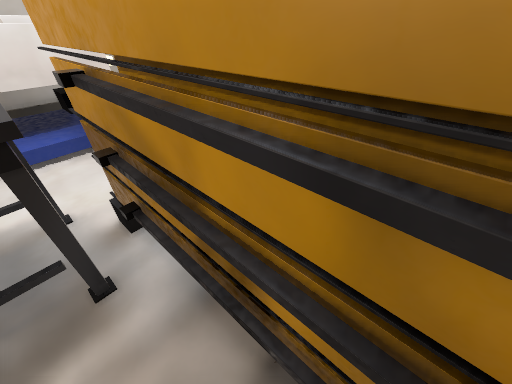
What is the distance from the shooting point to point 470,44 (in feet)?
0.452

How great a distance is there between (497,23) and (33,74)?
2.930 meters

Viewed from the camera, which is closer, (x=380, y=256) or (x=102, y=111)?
(x=380, y=256)

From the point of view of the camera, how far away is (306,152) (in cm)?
21.9

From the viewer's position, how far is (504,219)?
0.142m

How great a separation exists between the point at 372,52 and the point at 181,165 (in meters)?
0.411

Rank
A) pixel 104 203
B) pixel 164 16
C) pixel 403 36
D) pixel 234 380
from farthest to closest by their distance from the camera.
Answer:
pixel 104 203
pixel 234 380
pixel 164 16
pixel 403 36

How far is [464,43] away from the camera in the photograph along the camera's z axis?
139 mm

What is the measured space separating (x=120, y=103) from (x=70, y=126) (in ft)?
8.970

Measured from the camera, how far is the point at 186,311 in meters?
1.030

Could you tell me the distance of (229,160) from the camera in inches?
14.30

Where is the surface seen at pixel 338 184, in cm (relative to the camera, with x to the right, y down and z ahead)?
(6.9, -0.6, 19.0)

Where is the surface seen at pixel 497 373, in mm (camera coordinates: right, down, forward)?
(237, 178, 221)

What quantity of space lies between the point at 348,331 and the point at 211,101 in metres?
0.376

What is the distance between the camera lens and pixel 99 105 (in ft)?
2.286

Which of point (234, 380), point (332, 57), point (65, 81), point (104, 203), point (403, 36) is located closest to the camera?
point (403, 36)

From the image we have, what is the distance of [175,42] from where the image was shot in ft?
1.056

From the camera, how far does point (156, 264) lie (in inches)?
48.61

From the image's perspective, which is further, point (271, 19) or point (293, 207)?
point (293, 207)

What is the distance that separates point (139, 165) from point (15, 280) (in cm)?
113.5

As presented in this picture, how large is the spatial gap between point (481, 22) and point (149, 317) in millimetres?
1257

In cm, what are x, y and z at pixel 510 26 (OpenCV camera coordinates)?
(14.1, -9.2, 12.5)

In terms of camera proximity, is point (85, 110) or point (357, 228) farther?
point (85, 110)
